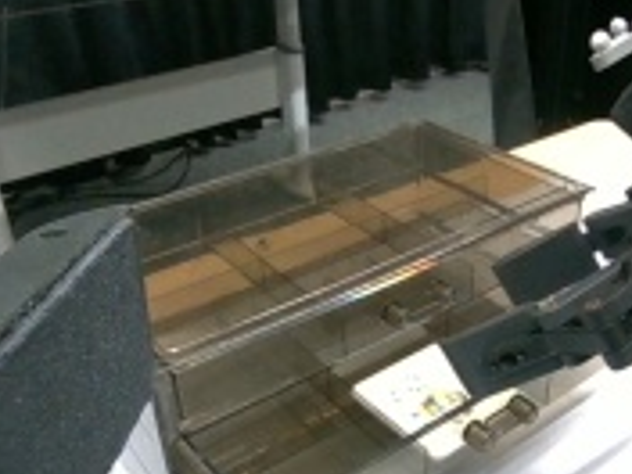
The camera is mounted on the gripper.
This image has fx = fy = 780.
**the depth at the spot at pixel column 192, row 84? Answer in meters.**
1.89 meters

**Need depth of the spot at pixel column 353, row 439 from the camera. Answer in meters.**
0.34 meters

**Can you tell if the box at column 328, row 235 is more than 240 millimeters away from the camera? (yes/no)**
yes

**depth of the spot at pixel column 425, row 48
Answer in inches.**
116 inches

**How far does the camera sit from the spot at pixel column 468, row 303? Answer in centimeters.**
36 centimeters

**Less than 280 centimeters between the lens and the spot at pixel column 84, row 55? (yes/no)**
yes

